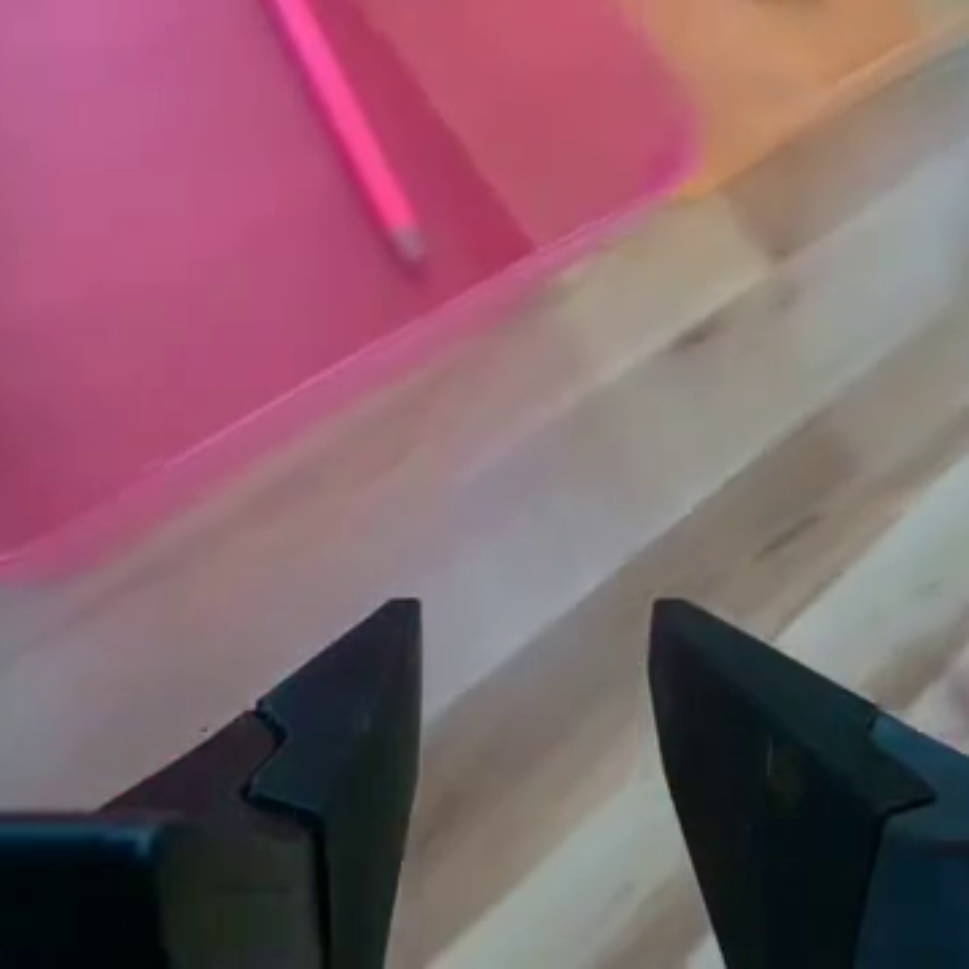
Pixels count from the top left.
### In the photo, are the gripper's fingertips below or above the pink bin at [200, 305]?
below

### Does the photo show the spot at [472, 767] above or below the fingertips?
below

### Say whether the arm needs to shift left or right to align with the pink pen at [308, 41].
left

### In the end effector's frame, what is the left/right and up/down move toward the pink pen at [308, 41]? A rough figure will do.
left: 0.06 m, up: 0.09 m

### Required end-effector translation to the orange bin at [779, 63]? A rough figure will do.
right: 0.10 m, up: 0.09 m, forward: 0.25 m

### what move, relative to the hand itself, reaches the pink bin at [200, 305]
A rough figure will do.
left: 0.08 m, up: 0.02 m, forward: 0.13 m

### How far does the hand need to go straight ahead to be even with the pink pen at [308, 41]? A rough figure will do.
0.17 m

